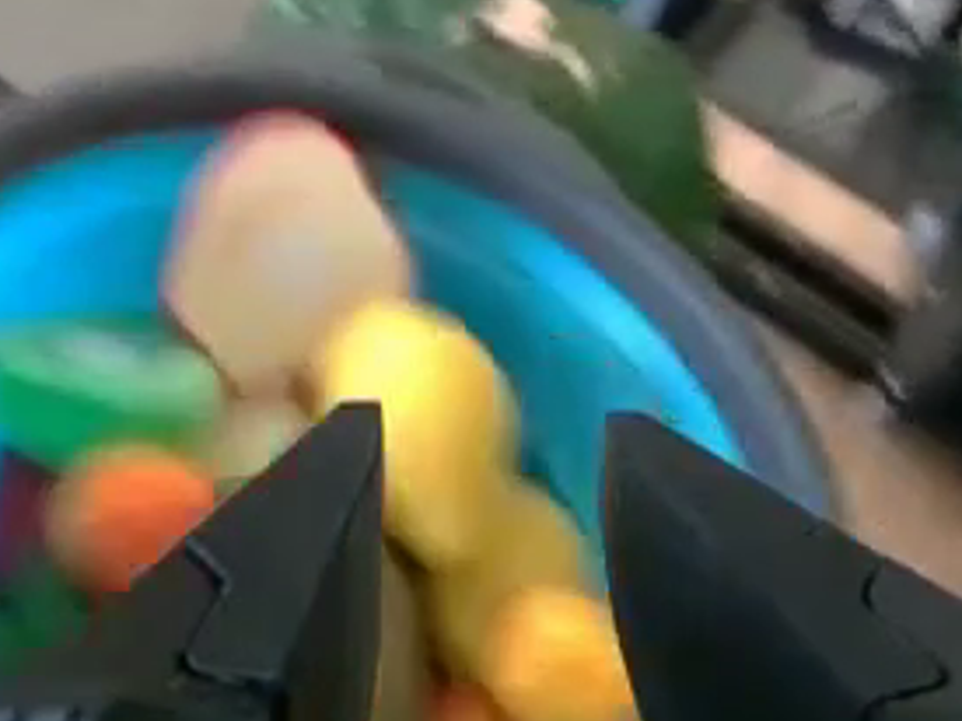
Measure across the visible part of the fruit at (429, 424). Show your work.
Real size ≈ 5.3 cm
Edges: (364, 304), (484, 526)
Size in the image = sqrt((484 - 364)^2 + (526 - 304)^2) = 252 px
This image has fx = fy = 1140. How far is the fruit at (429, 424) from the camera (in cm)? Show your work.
Depth = focal length * real size / size in the image = 1140 * 5.3 / 252 = 24.0 cm
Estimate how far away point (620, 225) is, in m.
0.273
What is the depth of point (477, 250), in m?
0.283
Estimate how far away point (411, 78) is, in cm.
29.1
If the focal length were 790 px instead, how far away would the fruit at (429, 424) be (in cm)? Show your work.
Depth = focal length * real size / size in the image = 790 * 5.3 / 252 = 16.6 cm
